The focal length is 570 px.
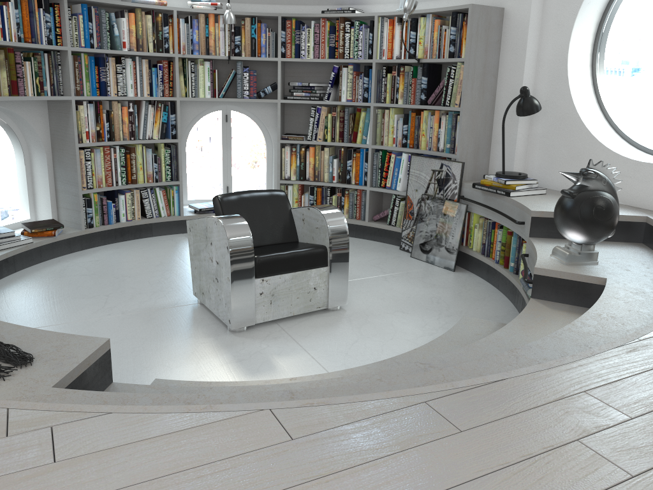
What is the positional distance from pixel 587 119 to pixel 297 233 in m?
2.26

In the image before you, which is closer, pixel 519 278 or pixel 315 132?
pixel 519 278

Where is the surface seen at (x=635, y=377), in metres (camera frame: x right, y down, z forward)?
(0.81, 0.39, 1.49)

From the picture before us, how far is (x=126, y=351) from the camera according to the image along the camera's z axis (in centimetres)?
305

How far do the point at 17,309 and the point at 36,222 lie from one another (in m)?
1.29

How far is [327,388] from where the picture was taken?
1723 millimetres

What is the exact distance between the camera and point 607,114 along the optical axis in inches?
164

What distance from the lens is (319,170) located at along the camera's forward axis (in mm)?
5487

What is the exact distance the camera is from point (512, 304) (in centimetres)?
388

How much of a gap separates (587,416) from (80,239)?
4420 millimetres

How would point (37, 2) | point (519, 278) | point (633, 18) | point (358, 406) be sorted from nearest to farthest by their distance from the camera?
1. point (358, 406)
2. point (519, 278)
3. point (37, 2)
4. point (633, 18)

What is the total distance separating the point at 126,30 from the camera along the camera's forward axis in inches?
189

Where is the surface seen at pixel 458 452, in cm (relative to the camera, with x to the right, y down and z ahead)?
(27, 46, 116)

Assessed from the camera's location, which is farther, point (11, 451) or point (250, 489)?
point (11, 451)

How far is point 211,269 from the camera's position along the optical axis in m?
3.44

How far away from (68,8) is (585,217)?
13.4 ft

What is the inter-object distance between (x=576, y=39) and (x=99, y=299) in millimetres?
3829

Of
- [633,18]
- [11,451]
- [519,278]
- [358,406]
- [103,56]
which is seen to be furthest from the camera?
[633,18]

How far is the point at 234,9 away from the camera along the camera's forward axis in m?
5.45

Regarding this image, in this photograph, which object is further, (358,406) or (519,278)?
(519,278)

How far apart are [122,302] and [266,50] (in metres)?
2.77

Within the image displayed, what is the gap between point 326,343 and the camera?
10.5ft

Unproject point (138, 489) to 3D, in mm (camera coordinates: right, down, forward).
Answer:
(-343, 475, 1029)
